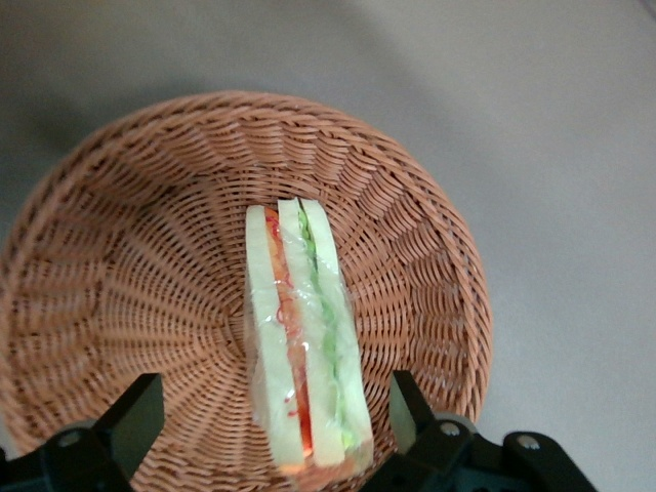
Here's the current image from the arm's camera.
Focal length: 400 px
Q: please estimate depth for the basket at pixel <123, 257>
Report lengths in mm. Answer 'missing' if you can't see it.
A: Looks like 263 millimetres.
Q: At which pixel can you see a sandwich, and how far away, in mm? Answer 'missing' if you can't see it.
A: <303, 350>, 186 millimetres
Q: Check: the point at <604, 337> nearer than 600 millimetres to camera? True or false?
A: true
